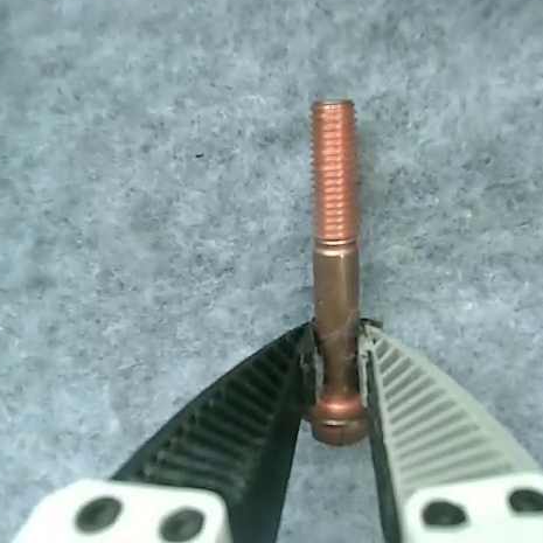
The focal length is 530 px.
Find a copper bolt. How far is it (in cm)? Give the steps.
Pixel: (338, 415)
Endpoints: (325, 102), (339, 444)
Apparent span = √((339 − 325)² + (444 − 102)²) = 342 px
Actual span ≈ 7.5 cm
Depth = focal length × actual span / apparent span = 530 × 7.5 / 342 = 11.6 cm
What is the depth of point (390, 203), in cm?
12.0
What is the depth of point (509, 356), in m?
0.126
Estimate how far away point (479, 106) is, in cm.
11.2
